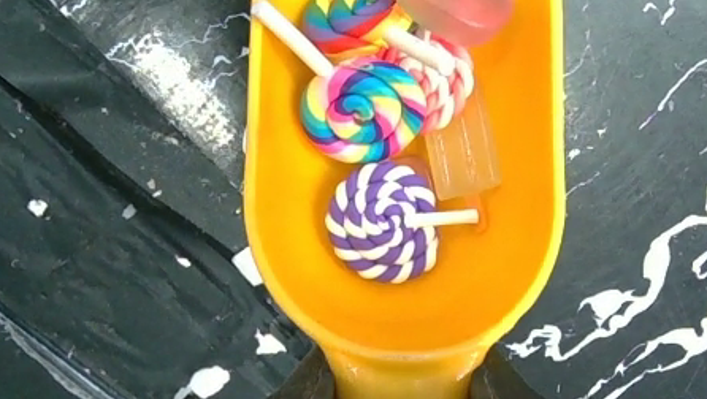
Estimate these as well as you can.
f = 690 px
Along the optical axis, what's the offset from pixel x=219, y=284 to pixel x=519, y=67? -13.4 centimetres
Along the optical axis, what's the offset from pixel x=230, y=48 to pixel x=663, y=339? 5.3 centimetres
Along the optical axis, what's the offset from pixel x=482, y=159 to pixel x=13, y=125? 10.6 centimetres
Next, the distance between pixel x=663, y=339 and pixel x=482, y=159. 20.2 centimetres
